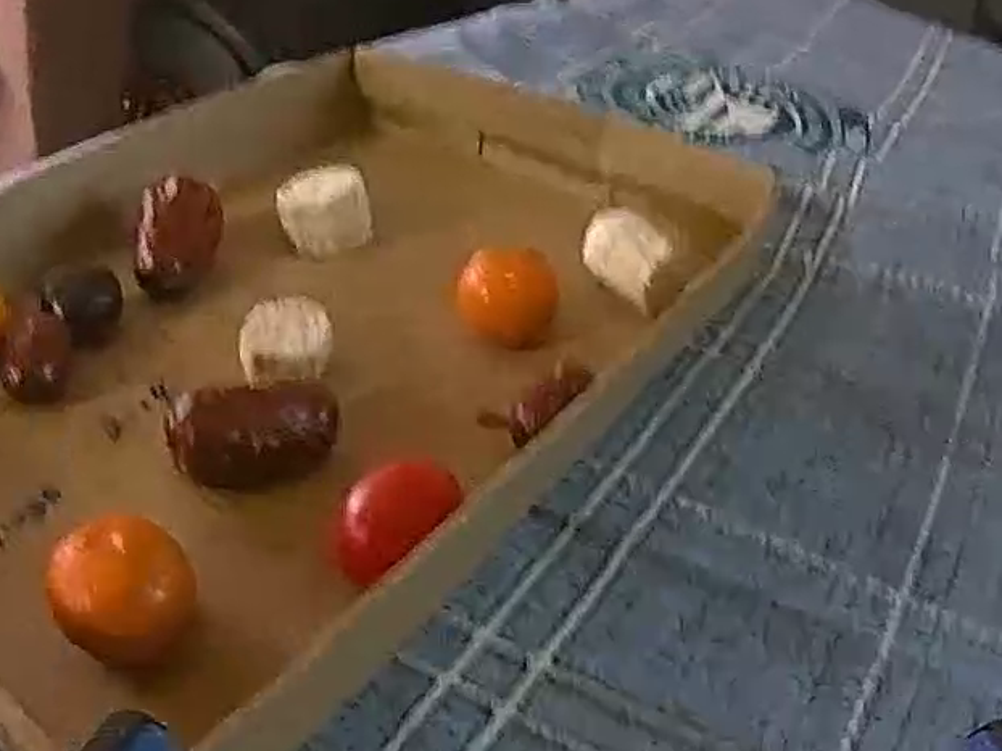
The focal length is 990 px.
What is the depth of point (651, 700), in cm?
21.6
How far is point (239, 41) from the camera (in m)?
1.324
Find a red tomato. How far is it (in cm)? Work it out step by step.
Pixel: (397, 519)
Opposite edges: (335, 564), (437, 466)
Span in the image = √((437 − 335)² + (564 − 466)²) = 141 px
True span ≈ 3.2 cm
Depth = focal length × true span / span in the image = 990 × 3.2 / 141 = 22.5 cm
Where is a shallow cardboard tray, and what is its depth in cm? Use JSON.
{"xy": [582, 145], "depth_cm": 37.8}
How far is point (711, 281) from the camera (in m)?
0.296
